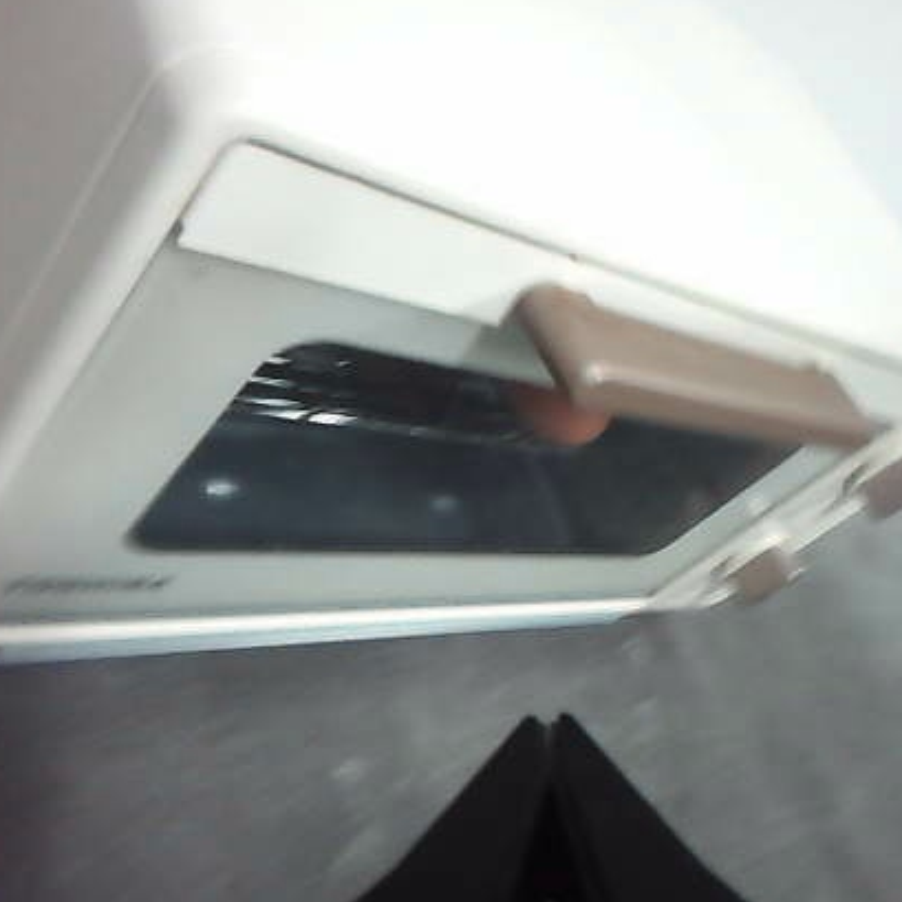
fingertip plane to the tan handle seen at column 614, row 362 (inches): 4.2
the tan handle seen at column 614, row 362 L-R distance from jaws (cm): right 1.3
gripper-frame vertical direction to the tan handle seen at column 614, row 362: up
